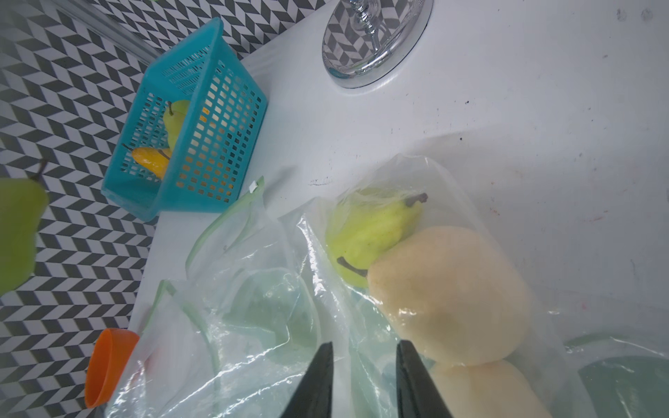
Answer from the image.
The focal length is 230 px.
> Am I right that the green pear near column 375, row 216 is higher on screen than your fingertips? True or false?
true
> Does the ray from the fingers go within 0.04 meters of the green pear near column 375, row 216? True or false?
true
